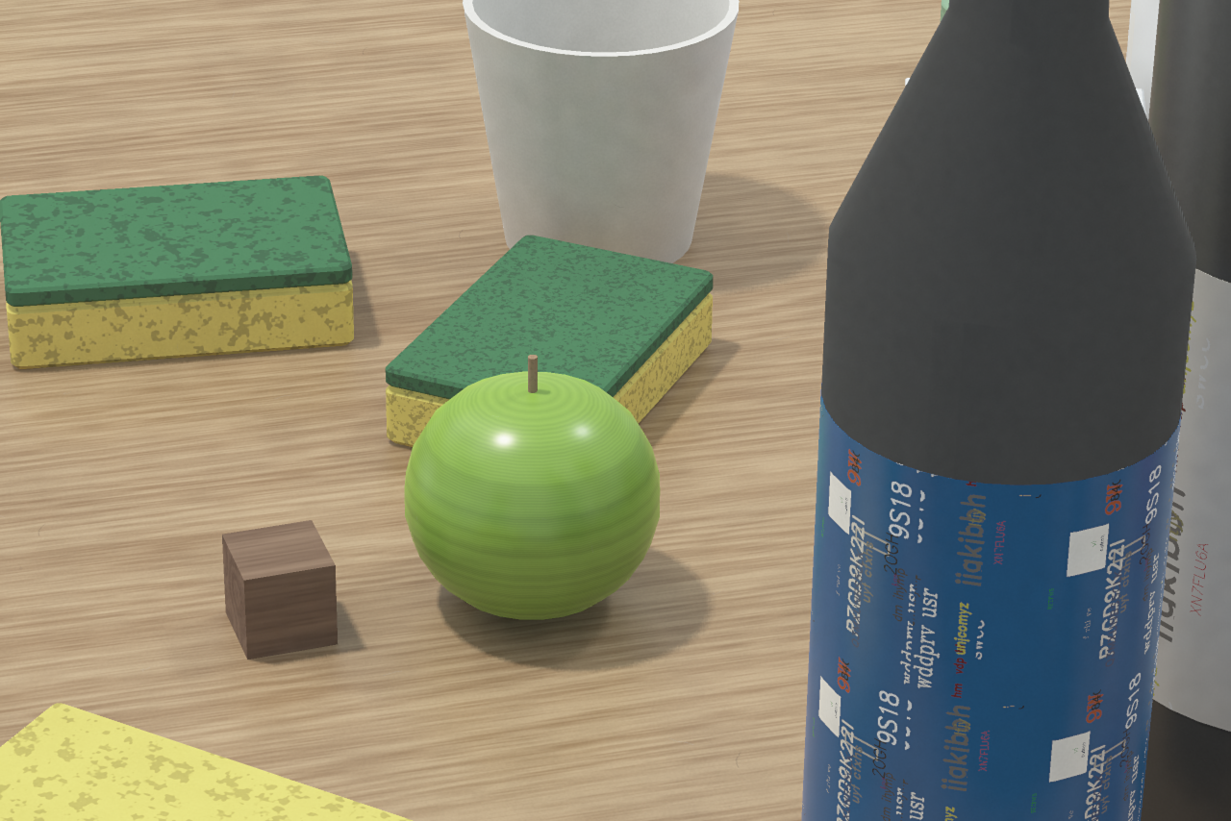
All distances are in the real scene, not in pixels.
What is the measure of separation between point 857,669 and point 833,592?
0.056 feet

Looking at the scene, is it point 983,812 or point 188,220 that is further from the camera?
point 188,220

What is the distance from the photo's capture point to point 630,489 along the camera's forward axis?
0.930m

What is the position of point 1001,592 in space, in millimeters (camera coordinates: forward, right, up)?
(735, 80, -38)

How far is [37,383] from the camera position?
1070 millimetres

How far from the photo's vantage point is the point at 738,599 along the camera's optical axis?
3.173ft

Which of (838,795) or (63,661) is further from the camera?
(63,661)

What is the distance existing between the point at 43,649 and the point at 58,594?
0.090ft

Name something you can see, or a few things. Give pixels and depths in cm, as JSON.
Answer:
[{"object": "cube", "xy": [280, 589], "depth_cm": 93.1}]

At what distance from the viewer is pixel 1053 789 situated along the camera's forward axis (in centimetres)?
76.1

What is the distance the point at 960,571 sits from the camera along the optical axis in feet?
2.409

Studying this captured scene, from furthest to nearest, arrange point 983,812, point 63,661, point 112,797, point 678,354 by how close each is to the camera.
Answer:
point 678,354
point 63,661
point 112,797
point 983,812

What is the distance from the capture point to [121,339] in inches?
42.39

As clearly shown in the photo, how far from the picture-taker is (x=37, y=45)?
1295mm

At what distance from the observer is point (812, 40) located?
130.8 cm

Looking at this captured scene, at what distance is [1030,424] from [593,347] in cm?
33.7

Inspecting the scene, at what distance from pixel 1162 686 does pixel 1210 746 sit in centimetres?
1.8

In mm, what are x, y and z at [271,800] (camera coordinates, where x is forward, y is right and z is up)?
(811, -78, -89)
